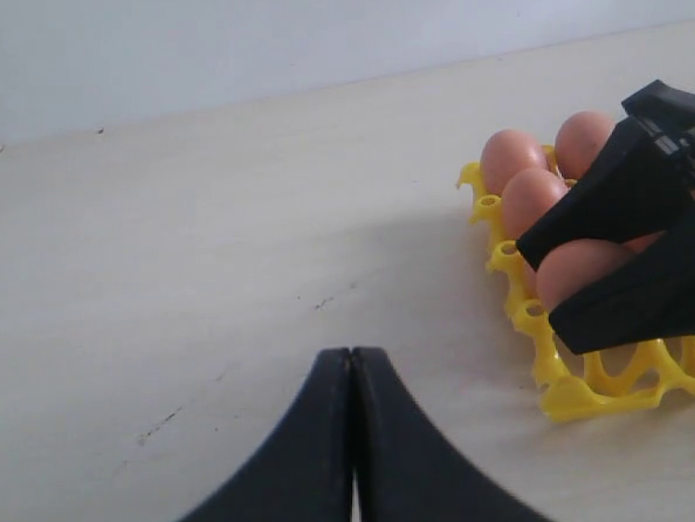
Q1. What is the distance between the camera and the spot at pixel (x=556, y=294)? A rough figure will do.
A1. Roughly 26 centimetres

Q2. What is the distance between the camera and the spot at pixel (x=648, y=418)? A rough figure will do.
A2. Roughly 28 centimetres

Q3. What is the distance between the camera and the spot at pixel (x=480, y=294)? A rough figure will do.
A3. Roughly 36 centimetres

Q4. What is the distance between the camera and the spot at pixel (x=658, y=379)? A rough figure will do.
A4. Roughly 27 centimetres

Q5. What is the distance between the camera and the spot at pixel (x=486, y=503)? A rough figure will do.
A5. Roughly 7 centimetres

